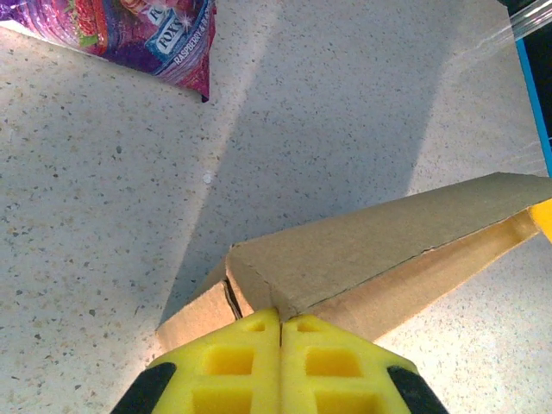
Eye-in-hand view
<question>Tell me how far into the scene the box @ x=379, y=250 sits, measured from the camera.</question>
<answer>About 117 mm from the camera.</answer>
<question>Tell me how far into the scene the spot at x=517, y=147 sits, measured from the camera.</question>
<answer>About 559 mm from the camera.</answer>
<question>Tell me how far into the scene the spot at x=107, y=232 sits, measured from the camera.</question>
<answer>About 211 mm from the camera.</answer>
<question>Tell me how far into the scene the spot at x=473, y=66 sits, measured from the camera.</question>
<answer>About 537 mm from the camera.</answer>
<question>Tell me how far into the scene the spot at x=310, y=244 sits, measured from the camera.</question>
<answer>About 119 mm from the camera.</answer>
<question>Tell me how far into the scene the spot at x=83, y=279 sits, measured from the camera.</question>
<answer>About 199 mm from the camera.</answer>
